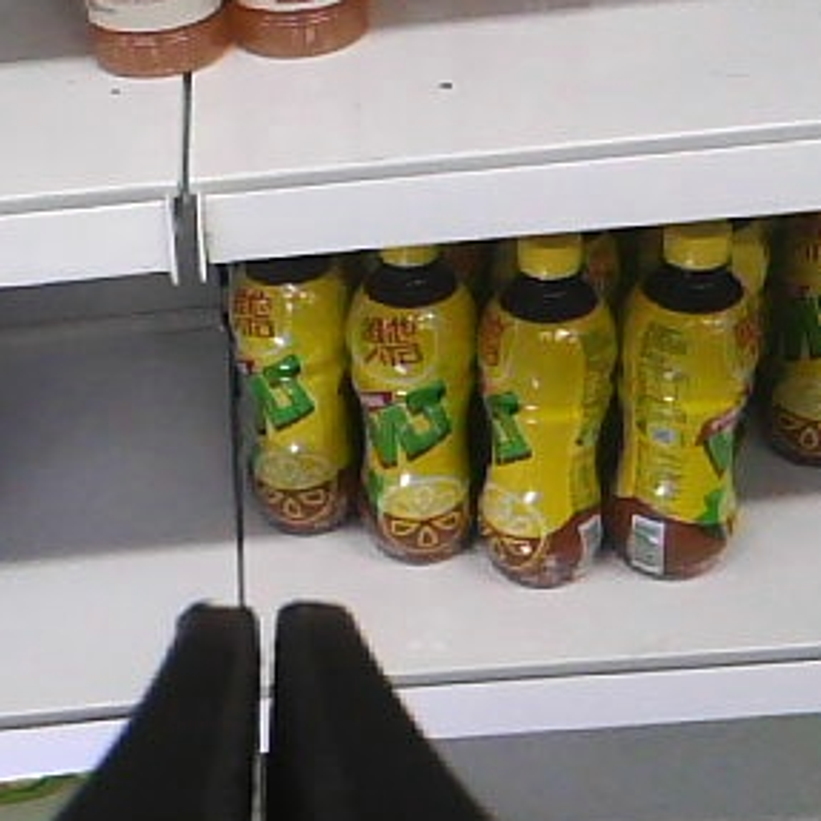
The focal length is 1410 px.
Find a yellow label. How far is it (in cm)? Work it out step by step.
Position in the image: (685, 373)
Opposite edges: (625, 404), (739, 414)
Apparent span = sqrt((739 - 625)^2 + (414 - 404)^2) = 114 px
Physical span: about 5.4 cm
Distance = focal length * physical span / apparent span = 1410 * 5.4 / 114 = 66.8 cm
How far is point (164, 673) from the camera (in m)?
0.10
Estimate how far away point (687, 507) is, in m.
0.73
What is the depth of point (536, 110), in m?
0.57
